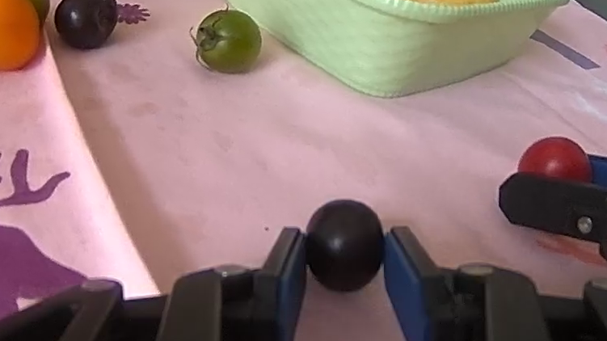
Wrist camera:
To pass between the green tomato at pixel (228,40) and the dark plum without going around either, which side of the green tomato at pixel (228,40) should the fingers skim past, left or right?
left
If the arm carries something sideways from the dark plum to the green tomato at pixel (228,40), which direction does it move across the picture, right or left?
right
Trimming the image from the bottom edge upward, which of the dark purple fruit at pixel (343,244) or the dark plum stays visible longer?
the dark plum
